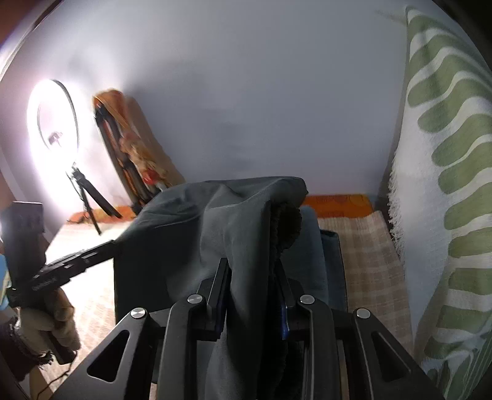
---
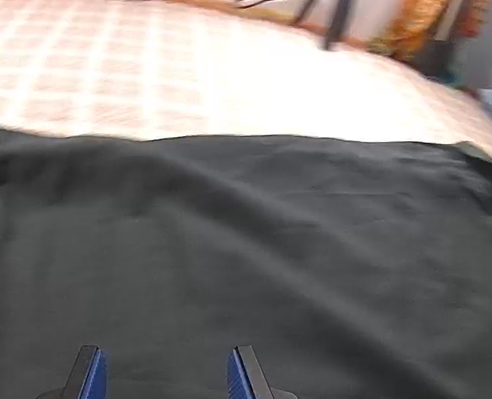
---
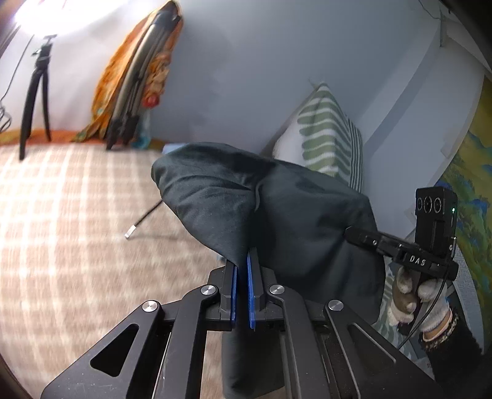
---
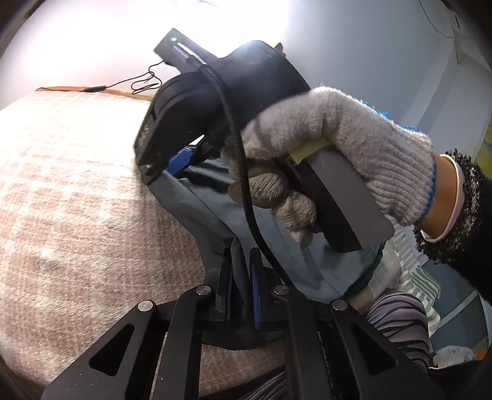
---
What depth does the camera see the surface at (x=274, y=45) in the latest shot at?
Around 16.5 inches.
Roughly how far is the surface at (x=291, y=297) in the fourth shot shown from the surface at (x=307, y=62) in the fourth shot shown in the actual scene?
The distance is about 27.5 inches.
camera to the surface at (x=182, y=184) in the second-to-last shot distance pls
It's 5.2 inches away.
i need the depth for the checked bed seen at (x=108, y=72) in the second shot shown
Approximately 11.5 inches.
